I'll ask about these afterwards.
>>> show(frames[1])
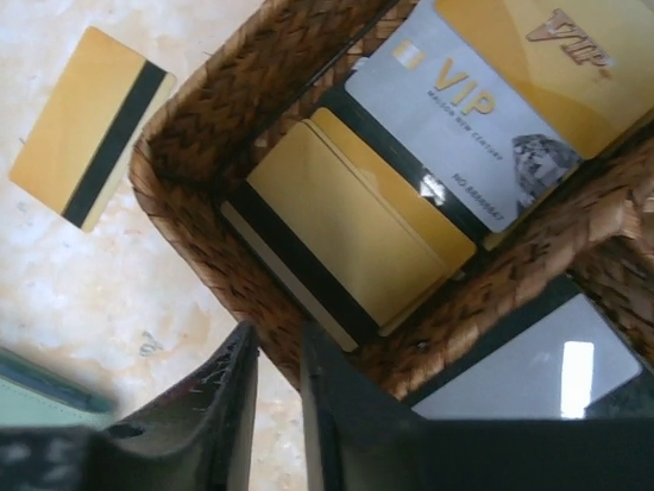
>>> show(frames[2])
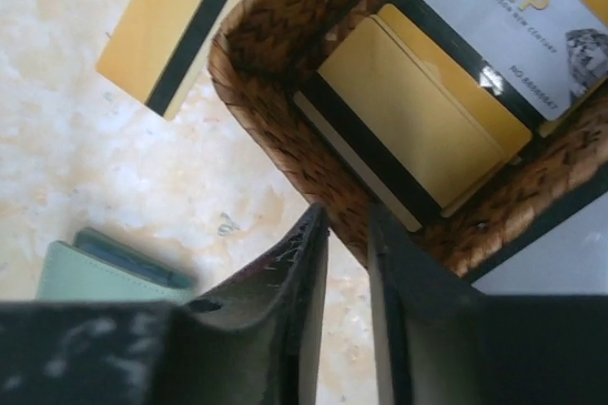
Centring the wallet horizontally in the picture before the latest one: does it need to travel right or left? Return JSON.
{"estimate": "right"}
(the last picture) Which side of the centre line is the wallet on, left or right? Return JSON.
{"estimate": "left"}
